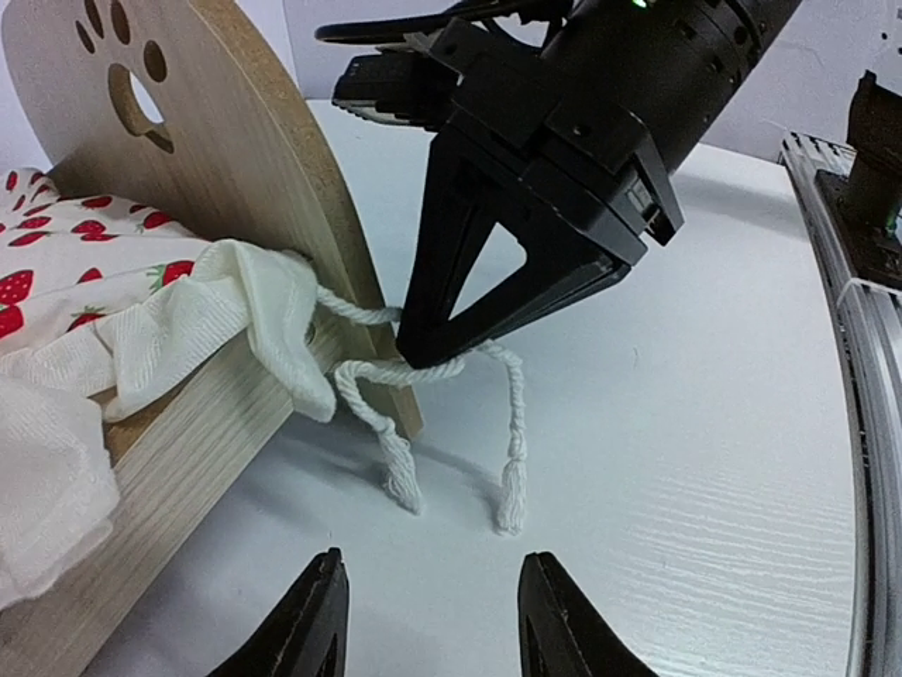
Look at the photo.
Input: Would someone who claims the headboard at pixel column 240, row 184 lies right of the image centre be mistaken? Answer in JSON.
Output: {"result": "yes"}
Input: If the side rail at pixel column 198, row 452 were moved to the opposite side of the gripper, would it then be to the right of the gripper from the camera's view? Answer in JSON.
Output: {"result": "yes"}
